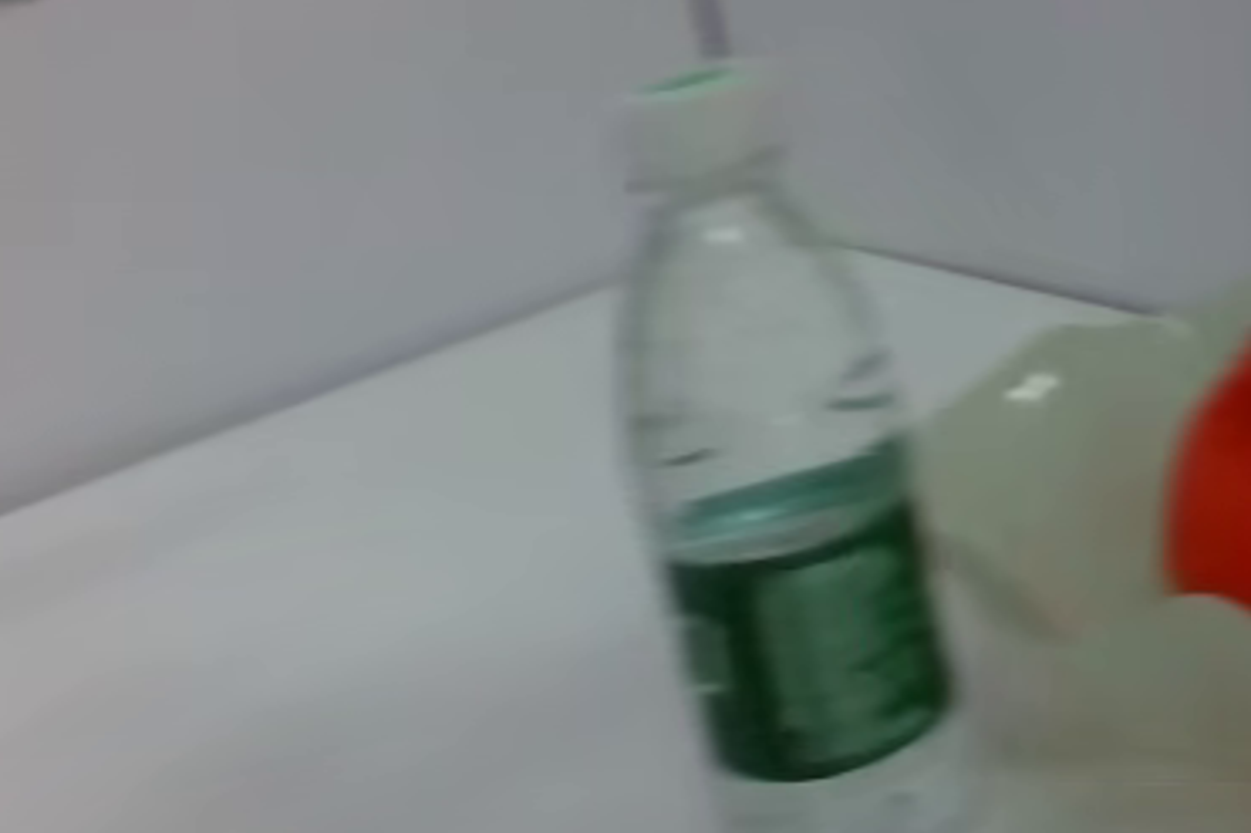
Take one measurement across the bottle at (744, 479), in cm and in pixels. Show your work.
Actual size ≈ 5.6 cm
Opposite edges: (647, 504), (905, 440)
Apparent size = √((905 − 647)² + (504 − 440)²) = 266 px
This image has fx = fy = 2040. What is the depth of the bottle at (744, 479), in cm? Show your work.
Distance from the camera = focal length × actual size ÷ apparent size = 2040 × 5.6 ÷ 266 = 42.9 cm
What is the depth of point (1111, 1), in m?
0.71
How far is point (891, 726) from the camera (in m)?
0.44
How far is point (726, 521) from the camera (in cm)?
42.2
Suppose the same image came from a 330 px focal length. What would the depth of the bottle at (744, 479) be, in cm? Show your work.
Distance from the camera = focal length × actual size ÷ apparent size = 330 × 5.6 ÷ 266 = 6.9 cm
